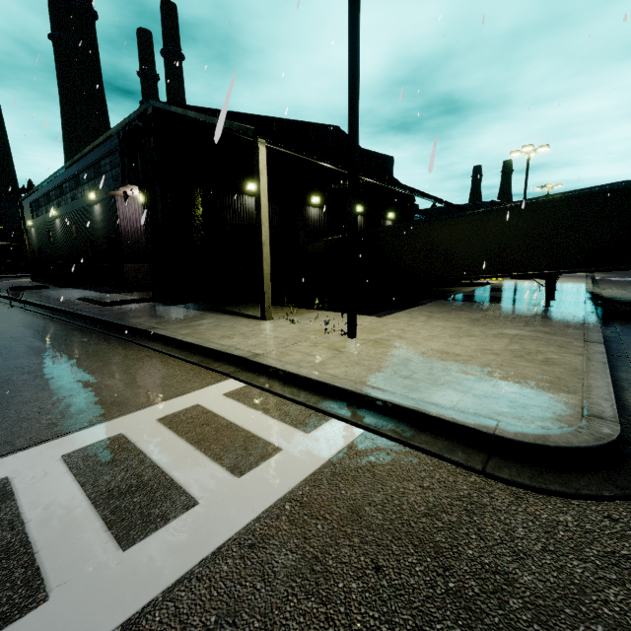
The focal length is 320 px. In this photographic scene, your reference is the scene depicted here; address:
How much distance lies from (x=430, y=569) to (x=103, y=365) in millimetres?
6926

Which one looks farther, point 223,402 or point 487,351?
point 487,351

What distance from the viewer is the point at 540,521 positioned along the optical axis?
2615 mm

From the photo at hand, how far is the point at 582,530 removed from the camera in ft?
8.25

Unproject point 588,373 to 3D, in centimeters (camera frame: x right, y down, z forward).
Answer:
(440, 93, 509)

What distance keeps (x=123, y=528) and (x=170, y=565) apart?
2.01ft

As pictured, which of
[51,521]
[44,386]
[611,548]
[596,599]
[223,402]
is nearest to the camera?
[596,599]

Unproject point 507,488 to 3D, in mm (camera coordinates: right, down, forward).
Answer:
(1815, 1638, 2986)

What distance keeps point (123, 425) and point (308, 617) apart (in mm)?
3424

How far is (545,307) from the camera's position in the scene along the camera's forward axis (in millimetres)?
11867

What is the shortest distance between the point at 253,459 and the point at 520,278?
2856cm

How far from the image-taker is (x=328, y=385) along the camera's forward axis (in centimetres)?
484

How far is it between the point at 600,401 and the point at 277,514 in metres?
4.30

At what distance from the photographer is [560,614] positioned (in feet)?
6.33

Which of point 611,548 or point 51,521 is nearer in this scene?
point 611,548

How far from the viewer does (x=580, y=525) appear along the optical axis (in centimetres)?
257

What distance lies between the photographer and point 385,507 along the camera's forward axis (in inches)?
109

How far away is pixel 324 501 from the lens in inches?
112

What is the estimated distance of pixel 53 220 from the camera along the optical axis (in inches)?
952

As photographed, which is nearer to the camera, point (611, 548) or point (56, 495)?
point (611, 548)

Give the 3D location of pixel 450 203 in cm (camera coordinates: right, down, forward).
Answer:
(887, -738, 2080)

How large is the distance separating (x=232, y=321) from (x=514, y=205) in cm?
1126

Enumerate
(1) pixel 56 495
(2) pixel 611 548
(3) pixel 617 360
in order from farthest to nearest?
(3) pixel 617 360 > (1) pixel 56 495 > (2) pixel 611 548
